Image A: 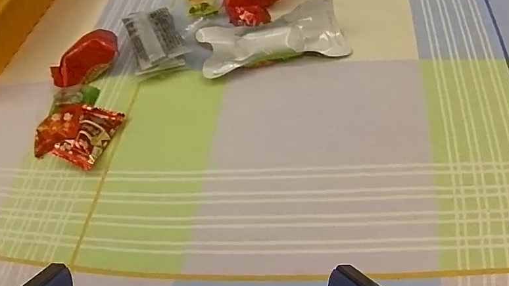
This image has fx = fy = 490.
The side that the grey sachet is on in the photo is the left.
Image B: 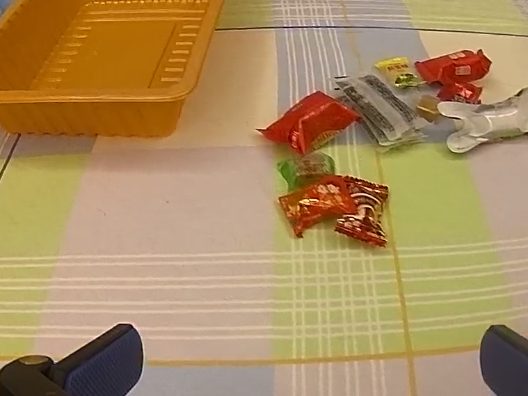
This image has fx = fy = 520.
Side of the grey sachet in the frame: right.
